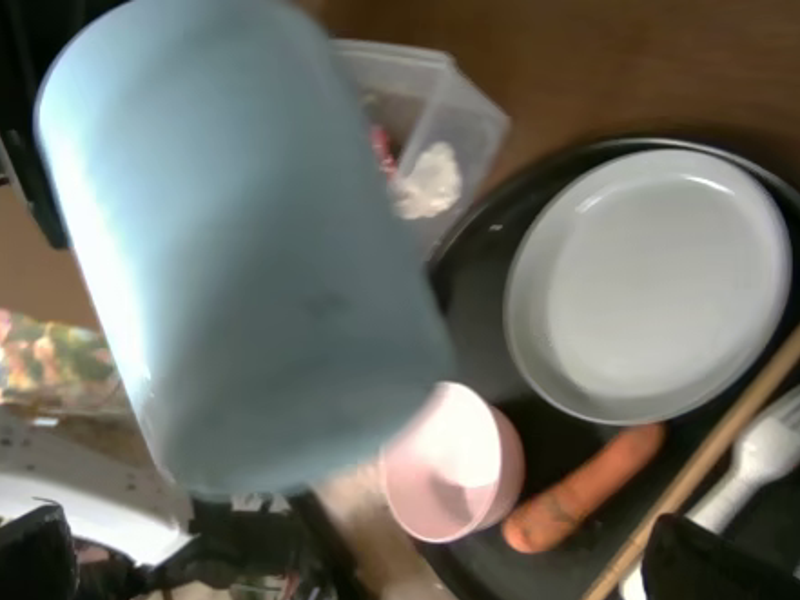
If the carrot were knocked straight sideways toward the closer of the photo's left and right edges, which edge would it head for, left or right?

right

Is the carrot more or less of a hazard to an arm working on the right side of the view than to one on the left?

more

